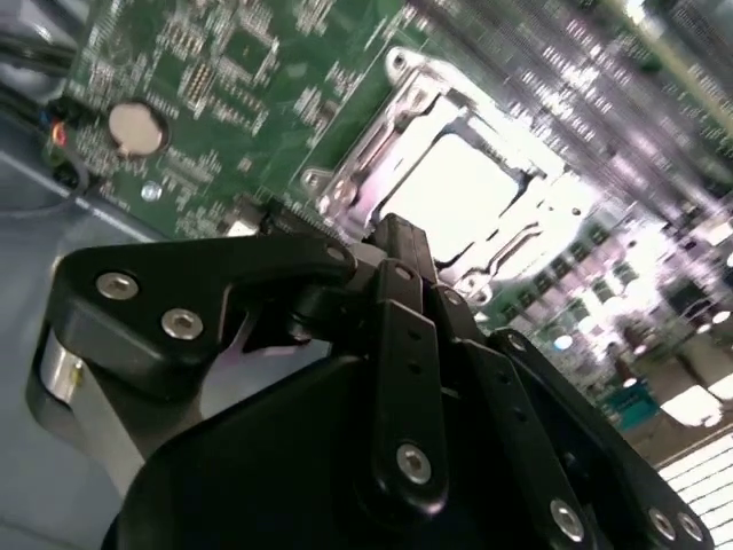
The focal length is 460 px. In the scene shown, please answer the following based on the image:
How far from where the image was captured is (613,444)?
0.10m

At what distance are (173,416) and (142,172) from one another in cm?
14.8

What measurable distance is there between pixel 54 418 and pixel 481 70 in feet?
0.52

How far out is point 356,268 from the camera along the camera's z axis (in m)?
0.12

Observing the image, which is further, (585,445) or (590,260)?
(590,260)

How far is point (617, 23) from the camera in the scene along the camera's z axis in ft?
0.49

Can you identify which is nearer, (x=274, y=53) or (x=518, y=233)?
(x=274, y=53)

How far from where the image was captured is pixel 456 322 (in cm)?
11.6

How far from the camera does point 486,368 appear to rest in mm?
96

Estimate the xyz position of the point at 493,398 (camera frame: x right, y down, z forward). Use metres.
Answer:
(0.025, 0.024, 0.087)

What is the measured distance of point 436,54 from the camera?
0.524 ft

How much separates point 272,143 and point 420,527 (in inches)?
6.02

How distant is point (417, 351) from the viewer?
9.1cm

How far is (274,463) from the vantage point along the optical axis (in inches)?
2.52

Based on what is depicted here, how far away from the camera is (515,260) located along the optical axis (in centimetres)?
20.1

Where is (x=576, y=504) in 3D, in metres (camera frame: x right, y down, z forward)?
(0.034, 0.037, 0.071)

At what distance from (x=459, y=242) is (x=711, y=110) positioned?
0.334 ft

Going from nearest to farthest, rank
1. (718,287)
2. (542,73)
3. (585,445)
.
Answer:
(585,445)
(542,73)
(718,287)

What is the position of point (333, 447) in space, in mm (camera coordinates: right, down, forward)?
(-5, 27, 71)

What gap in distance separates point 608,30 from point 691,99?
0.139 ft

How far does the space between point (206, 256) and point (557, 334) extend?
0.593 feet

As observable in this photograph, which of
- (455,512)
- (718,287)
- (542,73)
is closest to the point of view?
(455,512)

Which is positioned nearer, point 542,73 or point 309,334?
point 309,334
